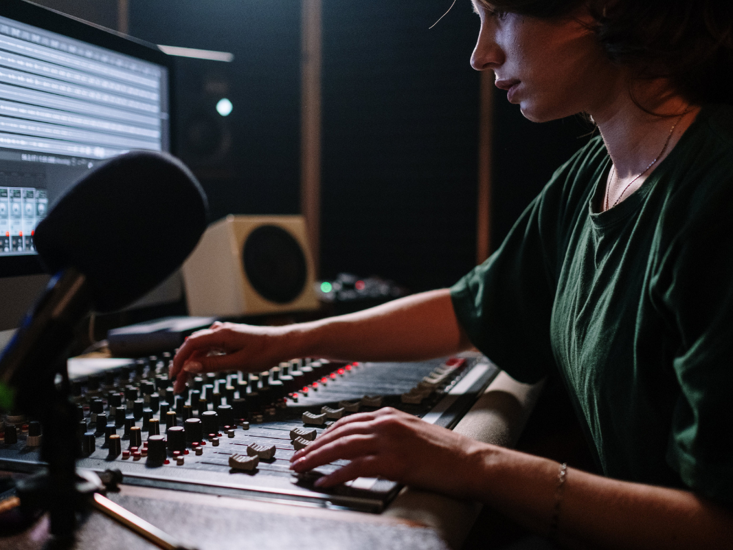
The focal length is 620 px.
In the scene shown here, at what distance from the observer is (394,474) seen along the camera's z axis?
59cm

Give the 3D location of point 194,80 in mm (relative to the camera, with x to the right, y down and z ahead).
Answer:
(-499, -565, 1809)

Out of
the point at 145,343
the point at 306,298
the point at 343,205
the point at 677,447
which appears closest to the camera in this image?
the point at 677,447

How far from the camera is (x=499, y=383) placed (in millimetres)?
1034

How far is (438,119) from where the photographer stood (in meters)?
2.39

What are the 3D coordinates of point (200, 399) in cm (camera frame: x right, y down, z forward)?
(-21, 16, 81)

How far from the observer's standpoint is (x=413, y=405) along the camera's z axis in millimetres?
833

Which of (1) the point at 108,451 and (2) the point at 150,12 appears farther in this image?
(2) the point at 150,12

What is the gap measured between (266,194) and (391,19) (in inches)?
33.4

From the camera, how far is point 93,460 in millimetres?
637

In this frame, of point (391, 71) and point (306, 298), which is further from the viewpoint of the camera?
point (391, 71)

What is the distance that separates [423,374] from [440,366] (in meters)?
0.08

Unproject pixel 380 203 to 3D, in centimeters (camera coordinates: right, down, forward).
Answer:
(6, -29, 250)

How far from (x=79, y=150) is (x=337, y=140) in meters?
1.54

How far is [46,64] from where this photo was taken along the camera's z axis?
984mm

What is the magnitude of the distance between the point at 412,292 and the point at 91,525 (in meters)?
1.90

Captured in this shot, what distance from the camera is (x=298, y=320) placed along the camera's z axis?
1.59 meters

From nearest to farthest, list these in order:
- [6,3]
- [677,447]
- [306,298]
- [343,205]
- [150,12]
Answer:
[677,447] → [6,3] → [306,298] → [150,12] → [343,205]

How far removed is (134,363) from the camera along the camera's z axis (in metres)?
1.05

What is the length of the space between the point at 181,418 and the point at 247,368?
0.21 meters

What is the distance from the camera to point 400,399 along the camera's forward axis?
87 centimetres

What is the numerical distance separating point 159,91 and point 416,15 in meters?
1.41

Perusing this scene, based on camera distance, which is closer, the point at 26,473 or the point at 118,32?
the point at 26,473
